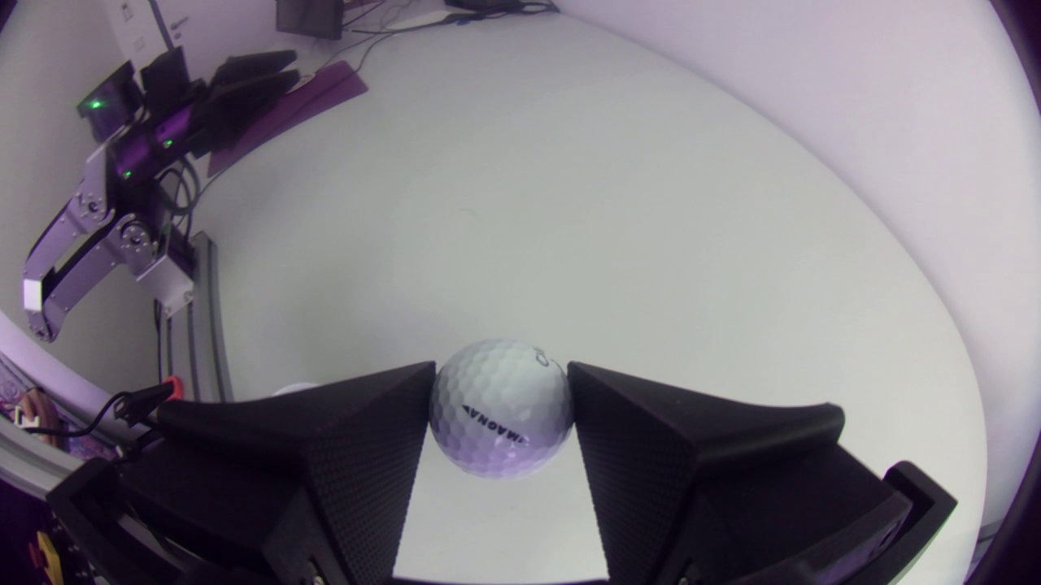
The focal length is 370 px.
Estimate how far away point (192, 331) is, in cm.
28.3
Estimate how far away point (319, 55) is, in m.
0.775
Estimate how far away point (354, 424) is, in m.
0.071
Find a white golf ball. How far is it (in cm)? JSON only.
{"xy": [500, 405], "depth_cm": 11.4}
